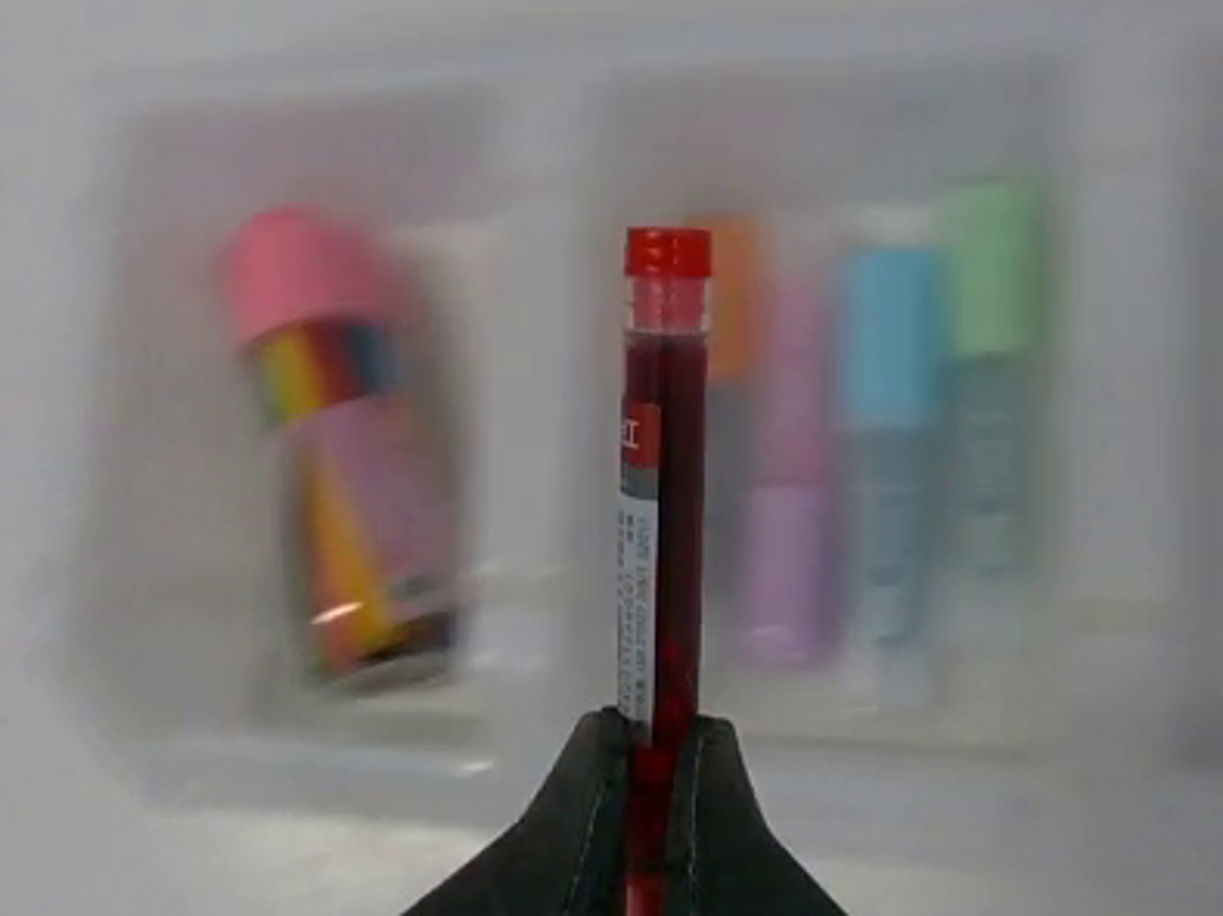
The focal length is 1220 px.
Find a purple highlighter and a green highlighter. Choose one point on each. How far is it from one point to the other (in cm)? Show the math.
Purple highlighter: pixel (786, 544), depth ≈ 31.4 cm
Green highlighter: pixel (994, 225), depth ≈ 30.6 cm
Gap in the image plane ≈ 9.5 cm
Depth gap = 31.4 - 30.6 = 0.8 cm
Straight-line distance = √(gap in the image plane² + depth gap²) = √(9.5² + 0.8²) = 9.5 cm
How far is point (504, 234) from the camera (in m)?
0.349
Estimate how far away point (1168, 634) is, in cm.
29.6
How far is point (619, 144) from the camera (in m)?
0.324
